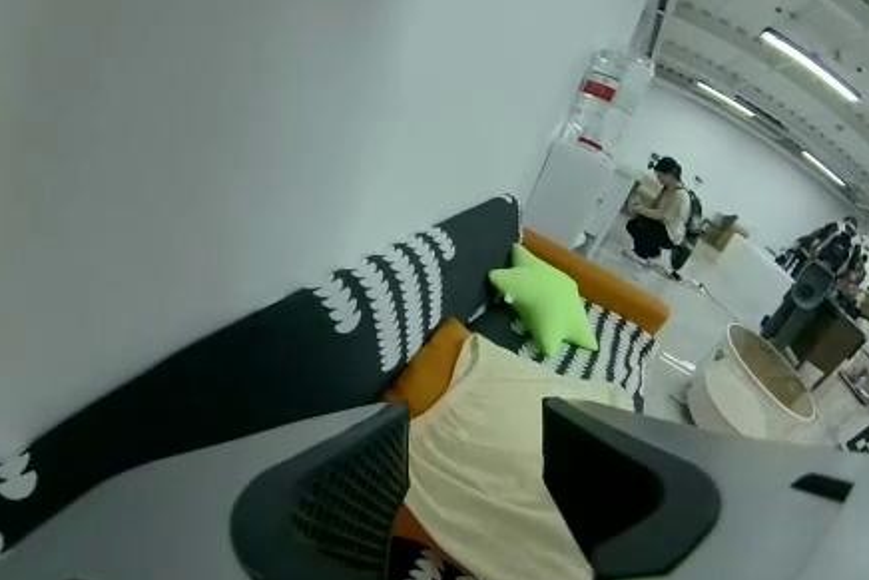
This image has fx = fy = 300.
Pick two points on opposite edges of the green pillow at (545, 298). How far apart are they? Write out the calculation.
Actual size ≈ 33.7 cm
Edges: (512, 253), (579, 346)
Size in pixels = √((579 - 512)² + (346 - 253)²) = 115 px
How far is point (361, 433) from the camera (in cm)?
6.9
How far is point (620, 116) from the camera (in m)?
1.139
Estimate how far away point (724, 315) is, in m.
2.520
